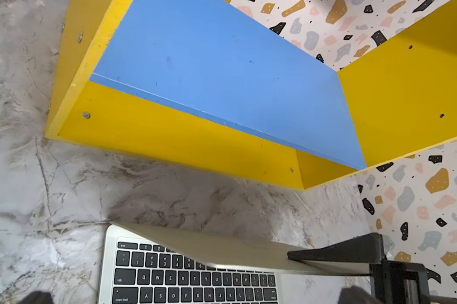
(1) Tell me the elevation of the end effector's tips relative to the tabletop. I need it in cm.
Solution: The tips are 27.2 cm up.
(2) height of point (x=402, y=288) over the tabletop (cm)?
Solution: It's 24.5 cm up.
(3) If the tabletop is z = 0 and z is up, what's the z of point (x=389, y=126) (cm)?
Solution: Its height is 19.6 cm.
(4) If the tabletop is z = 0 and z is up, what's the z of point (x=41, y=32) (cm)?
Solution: It's 0.0 cm up.
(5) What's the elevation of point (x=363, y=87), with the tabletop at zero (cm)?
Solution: Its height is 17.9 cm.
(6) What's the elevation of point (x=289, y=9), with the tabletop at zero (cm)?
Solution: It's 12.7 cm up.
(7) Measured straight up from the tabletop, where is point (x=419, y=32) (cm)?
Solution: It's 28.5 cm up.
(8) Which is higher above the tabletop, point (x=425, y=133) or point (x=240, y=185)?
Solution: Point (x=425, y=133) is higher.
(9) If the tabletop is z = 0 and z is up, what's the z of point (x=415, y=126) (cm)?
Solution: It's 23.0 cm up.
